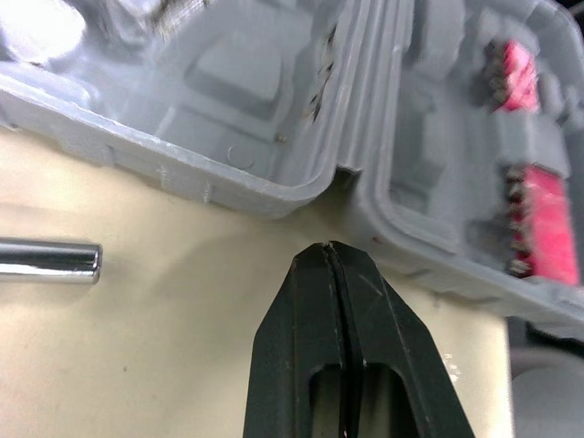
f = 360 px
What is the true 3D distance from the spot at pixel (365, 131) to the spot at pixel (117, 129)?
0.065 m
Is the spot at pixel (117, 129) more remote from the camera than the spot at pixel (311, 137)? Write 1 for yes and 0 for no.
0
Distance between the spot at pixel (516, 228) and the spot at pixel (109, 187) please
0.129 m
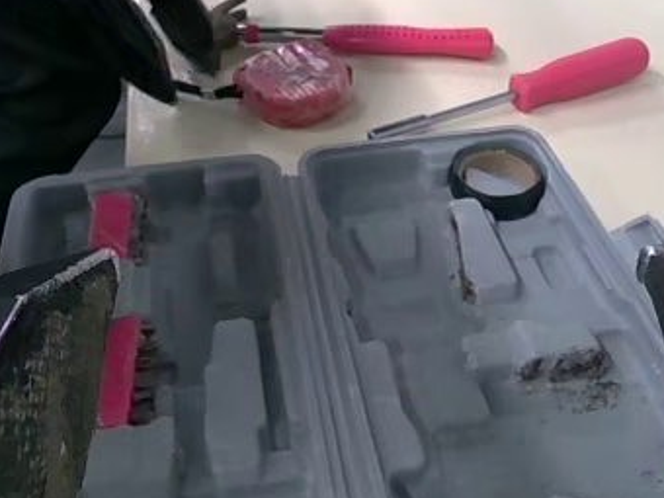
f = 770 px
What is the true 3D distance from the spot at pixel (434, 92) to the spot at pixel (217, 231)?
0.172 m
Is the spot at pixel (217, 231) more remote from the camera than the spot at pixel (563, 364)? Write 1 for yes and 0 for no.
1
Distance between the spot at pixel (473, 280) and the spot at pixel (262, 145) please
0.146 m
